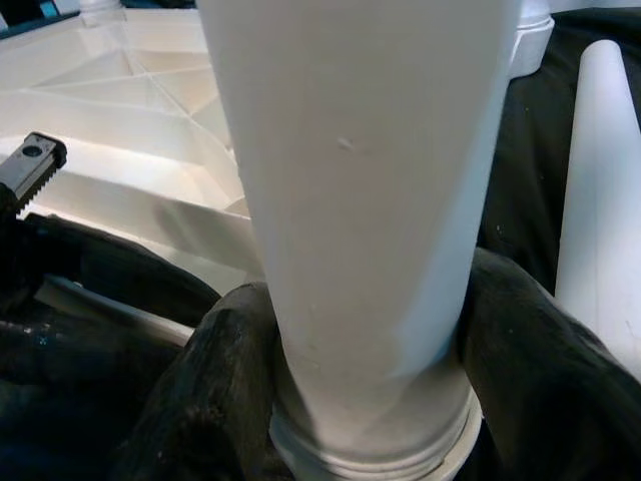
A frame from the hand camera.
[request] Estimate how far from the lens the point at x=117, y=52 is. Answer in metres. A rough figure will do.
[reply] Roughly 0.36 m.
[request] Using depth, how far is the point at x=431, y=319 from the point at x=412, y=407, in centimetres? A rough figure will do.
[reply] Roughly 2 cm.
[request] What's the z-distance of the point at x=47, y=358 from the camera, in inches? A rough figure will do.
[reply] The camera is 4 in from the point at x=47, y=358.
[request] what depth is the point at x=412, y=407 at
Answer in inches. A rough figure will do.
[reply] Roughly 3 in from the viewpoint.
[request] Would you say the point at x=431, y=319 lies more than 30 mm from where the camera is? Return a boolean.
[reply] True
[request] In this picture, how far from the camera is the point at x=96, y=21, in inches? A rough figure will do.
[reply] Its depth is about 14 in.
